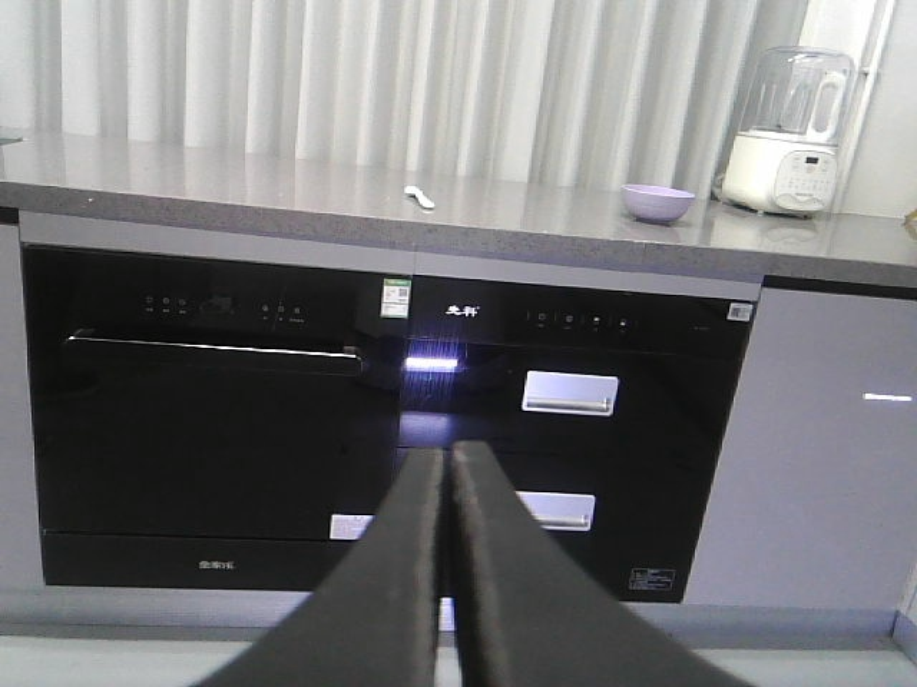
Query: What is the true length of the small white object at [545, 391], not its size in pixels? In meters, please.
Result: 0.158 m
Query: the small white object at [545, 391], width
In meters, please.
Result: 0.070 m
